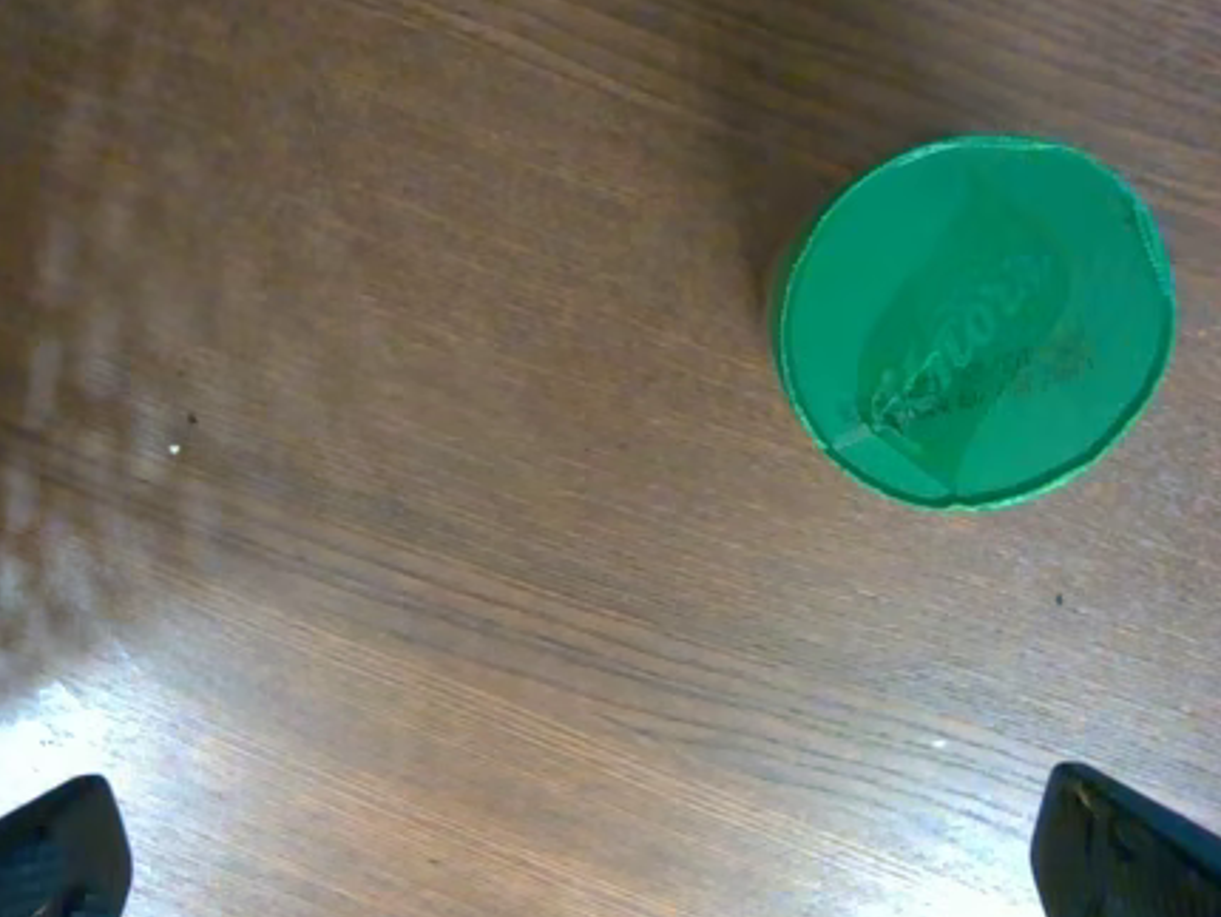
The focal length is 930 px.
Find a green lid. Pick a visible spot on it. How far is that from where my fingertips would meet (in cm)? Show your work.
Where the fingertips would meet: pixel (577, 822), depth ≈ 9.5 cm
Green lid: pixel (972, 296), depth ≈ 15.7 cm
Ahead = object depth - fingertip depth = 15.7 - 9.5 = 6.2 cm
Right of the fingertips ≈ 6.7 cm
Down from the fingertips ≈ -6.8 cm
Distance = √(ahead² + right² + down²) = √(6.2² + 6.7² + (-6.8)²) = 11.4 cm
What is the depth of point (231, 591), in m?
0.29
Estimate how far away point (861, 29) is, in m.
0.23
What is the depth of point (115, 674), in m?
0.31
